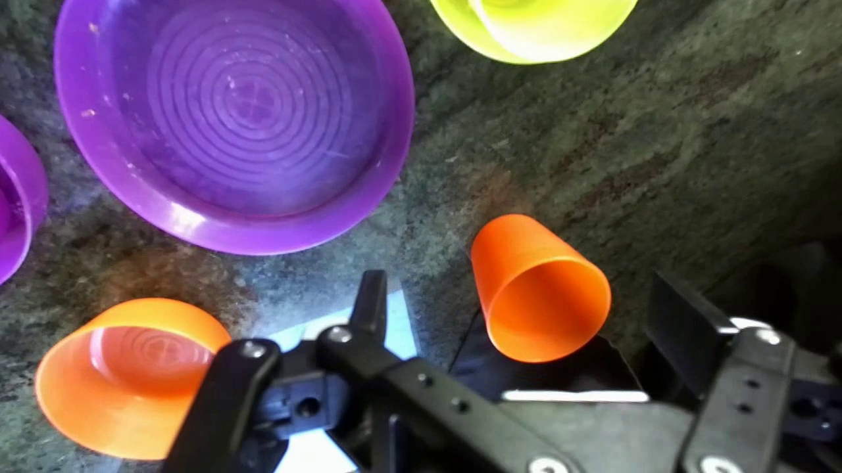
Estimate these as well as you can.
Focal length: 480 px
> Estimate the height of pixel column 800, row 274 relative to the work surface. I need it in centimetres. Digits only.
2.3
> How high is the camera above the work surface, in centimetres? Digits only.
30.3
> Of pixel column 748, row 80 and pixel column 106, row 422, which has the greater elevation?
pixel column 106, row 422
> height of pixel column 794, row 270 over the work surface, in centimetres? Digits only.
1.8
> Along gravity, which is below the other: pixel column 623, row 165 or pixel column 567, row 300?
pixel column 623, row 165
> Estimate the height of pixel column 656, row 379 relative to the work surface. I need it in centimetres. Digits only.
1.5
